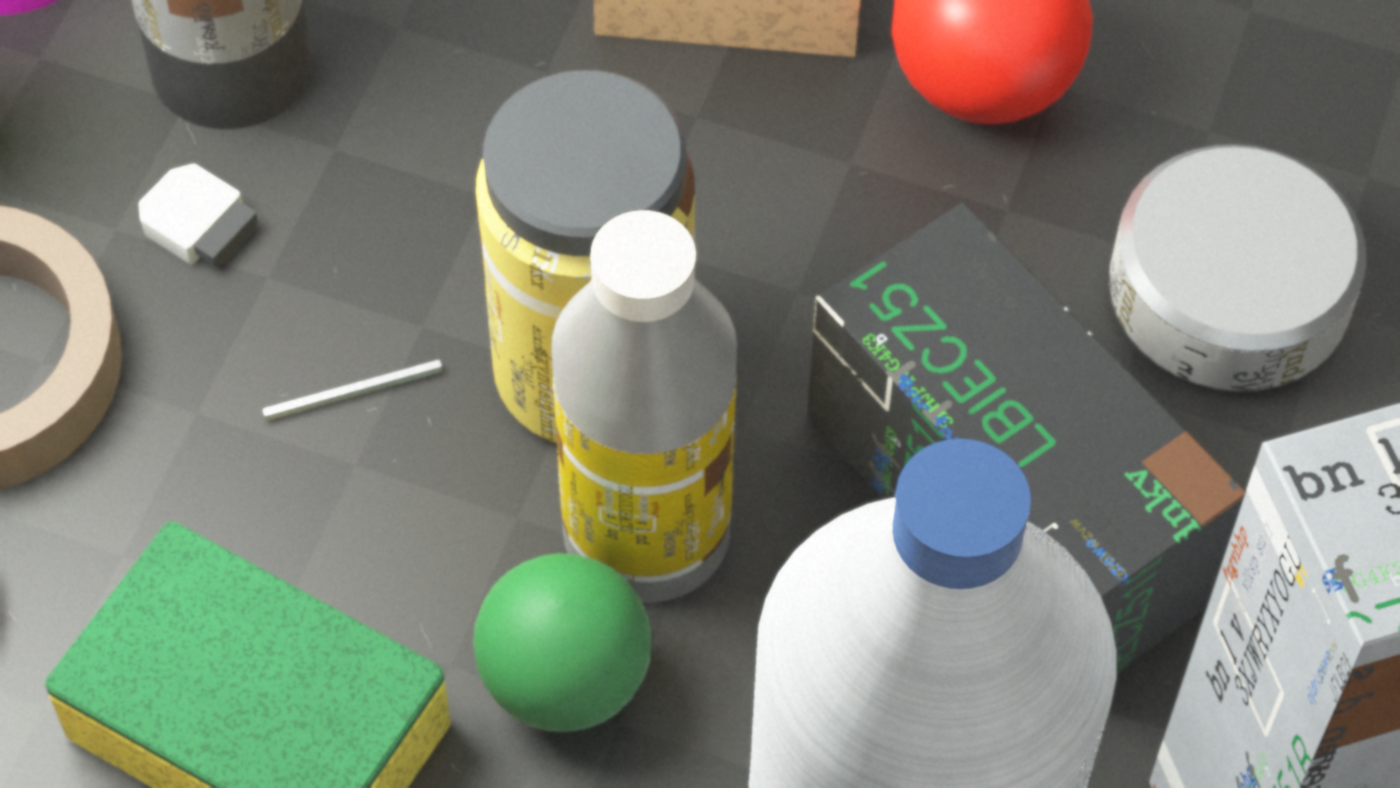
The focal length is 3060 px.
The sponge located at (242, 681) appears at a camera distance of 96 centimetres.
Seen from the camera, point (693, 671) lies at a depth of 100 centimetres.
distance from the bottle located at (646, 411) to the can located at (1237, 267) is roughly 24 centimetres
distance from the box located at (1033, 399) to point (673, 101) is roughly 22 centimetres
The can located at (1237, 267) lies at roughly 105 centimetres from the camera.
